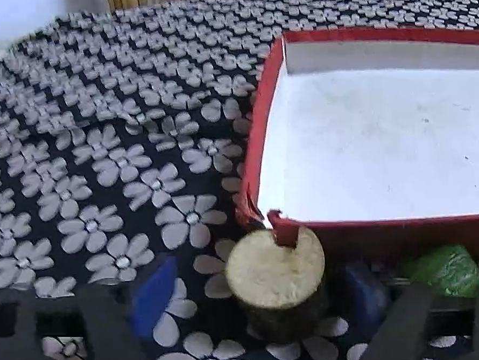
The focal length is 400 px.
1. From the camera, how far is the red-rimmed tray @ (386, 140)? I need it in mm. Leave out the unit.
235
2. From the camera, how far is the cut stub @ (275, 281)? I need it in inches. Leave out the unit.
5.2
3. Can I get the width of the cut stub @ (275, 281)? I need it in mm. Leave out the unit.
31
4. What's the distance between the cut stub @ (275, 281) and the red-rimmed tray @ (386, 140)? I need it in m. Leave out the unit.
0.137
